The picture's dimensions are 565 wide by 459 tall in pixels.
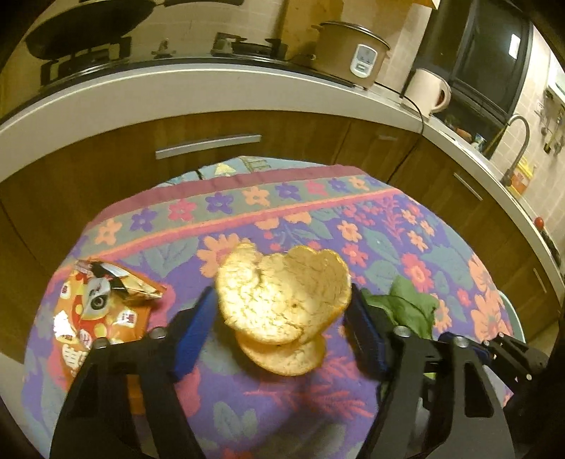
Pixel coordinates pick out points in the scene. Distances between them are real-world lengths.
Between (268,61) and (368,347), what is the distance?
53.9 cm

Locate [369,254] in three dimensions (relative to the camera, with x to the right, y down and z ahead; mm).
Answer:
(87, 20, 204)

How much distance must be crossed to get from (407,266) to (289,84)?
0.27 metres

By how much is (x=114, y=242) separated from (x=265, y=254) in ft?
0.44

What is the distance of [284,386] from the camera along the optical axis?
0.11 metres

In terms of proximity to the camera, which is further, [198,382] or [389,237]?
[389,237]

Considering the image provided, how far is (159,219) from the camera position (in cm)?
17.4

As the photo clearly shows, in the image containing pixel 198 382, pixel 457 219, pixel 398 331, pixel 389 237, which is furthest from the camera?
pixel 457 219

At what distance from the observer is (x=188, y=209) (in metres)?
0.19

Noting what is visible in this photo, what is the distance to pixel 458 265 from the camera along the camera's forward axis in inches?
9.05

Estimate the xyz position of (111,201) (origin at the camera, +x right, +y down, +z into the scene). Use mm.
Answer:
(-213, -41, 206)

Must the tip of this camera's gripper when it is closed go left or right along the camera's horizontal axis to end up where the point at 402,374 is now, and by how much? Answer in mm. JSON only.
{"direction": "right", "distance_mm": 39}

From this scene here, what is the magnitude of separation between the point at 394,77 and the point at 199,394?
143.9cm

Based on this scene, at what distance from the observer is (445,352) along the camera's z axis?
2.31 inches

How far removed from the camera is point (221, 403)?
0.10 m

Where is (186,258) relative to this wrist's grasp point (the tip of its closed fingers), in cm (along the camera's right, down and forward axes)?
(-7.4, -1.6, 2.6)

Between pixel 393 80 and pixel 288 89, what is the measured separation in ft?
3.72

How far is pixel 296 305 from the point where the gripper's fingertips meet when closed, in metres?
0.02

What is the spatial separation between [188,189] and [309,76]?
29.6cm

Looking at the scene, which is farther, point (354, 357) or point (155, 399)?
point (354, 357)

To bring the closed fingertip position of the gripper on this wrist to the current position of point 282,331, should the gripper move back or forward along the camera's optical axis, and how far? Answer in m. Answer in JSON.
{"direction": "back", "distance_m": 0.023}

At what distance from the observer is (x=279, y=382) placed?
11.3cm

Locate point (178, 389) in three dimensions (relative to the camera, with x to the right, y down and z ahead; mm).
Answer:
(-63, 94, 94)

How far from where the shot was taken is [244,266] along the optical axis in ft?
0.43

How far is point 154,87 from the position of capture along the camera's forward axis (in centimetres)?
14.5

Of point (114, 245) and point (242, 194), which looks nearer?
point (114, 245)

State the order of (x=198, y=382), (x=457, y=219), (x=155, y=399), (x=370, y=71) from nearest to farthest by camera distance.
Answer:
(x=155, y=399) < (x=198, y=382) < (x=370, y=71) < (x=457, y=219)
